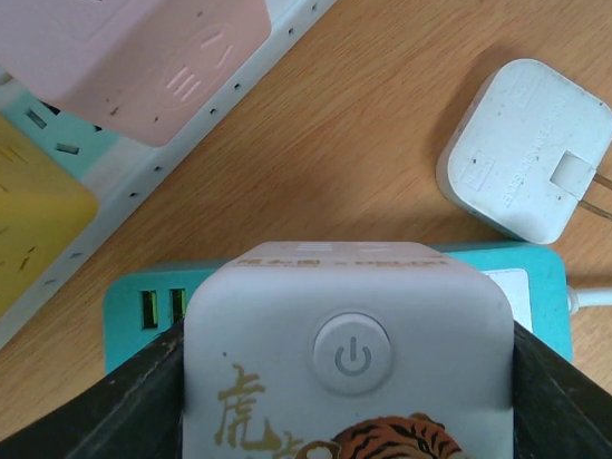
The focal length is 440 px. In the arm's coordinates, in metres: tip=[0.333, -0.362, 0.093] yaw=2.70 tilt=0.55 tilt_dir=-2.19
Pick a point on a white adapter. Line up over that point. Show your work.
White adapter: at (521, 158)
Spot straight below the gripper: (350, 342)
Offset right in the picture ≈ 0.073 m
Offset up in the picture ≈ 0.052 m
Picture right, in the arm's axes = (cos(yaw), sin(yaw)) = (cos(2.70), sin(2.70)) = (-0.904, 0.427)
Picture up, in the arm's axes = (-sin(yaw), cos(yaw)) = (-0.427, -0.904)
Move = offset right × picture right + offset up × picture up = 0.073 × (-0.904, 0.427) + 0.052 × (-0.427, -0.904) = (-0.088, -0.016) m
Target = tip + move = (0.333, -0.362) + (-0.088, -0.016) = (0.245, -0.378) m
Distance to move = √((-0.088)² + (-0.016)²) = 0.089 m
Lined up to begin with (within 0.02 m)? 0.089 ≥ 0.02, so no
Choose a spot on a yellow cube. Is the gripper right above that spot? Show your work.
Yellow cube: at (45, 208)
Spot straight below the gripper: (350, 342)
Offset right in the picture ≈ -0.078 m
Offset up in the picture ≈ 0.029 m
Picture right, in the arm's axes = (cos(yaw), sin(yaw)) = (cos(2.70), sin(2.70)) = (-0.904, 0.427)
Picture up, in the arm's axes = (-sin(yaw), cos(yaw)) = (-0.427, -0.904)
Move = offset right × picture right + offset up × picture up = -0.078 × (-0.904, 0.427) + 0.029 × (-0.427, -0.904) = (0.058, -0.060) m
Target = tip + move = (0.333, -0.362) + (0.058, -0.060) = (0.391, -0.422) m
Distance to move = √(0.058² + (-0.060)²) = 0.083 m
Lined up (within 0.02 m)? 0.083 ≥ 0.02, so no
